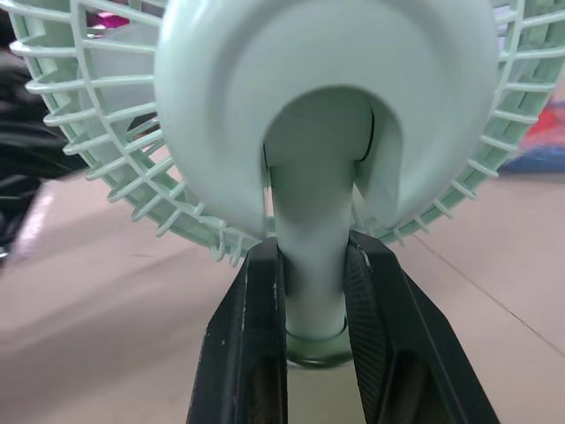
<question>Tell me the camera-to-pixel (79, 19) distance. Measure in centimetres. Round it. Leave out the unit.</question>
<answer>7</answer>
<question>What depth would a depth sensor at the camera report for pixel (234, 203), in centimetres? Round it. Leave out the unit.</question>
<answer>6</answer>
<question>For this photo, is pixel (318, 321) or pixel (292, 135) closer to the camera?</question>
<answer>pixel (292, 135)</answer>
